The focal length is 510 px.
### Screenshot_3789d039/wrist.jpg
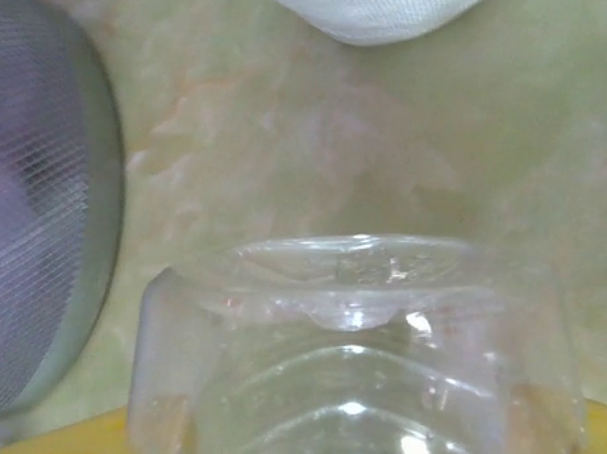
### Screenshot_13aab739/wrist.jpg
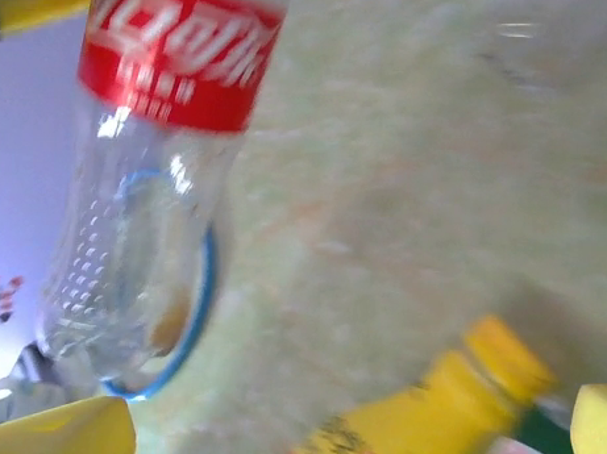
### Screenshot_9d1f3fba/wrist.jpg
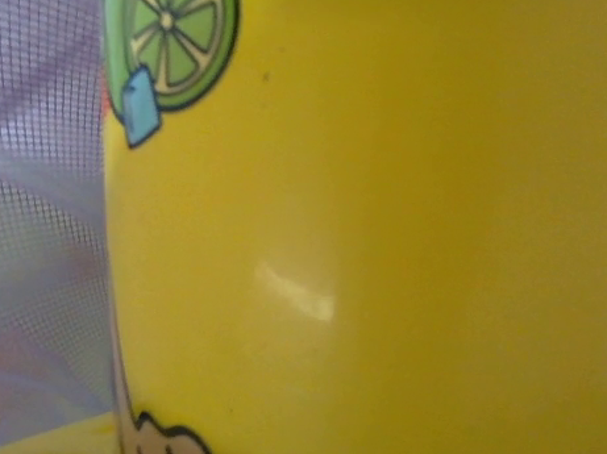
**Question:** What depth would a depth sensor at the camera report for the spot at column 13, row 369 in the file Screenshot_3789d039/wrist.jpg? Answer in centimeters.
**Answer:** The camera is 21.5 cm from the spot at column 13, row 369 in the file Screenshot_3789d039/wrist.jpg.

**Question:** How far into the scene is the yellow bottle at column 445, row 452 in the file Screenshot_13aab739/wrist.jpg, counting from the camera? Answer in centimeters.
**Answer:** Roughly 22.0 cm from the viewpoint.

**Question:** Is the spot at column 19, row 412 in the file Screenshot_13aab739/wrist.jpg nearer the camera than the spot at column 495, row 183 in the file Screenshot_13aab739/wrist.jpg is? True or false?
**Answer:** False

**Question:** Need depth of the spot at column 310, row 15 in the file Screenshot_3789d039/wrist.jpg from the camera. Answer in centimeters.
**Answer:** Around 14.6 cm.

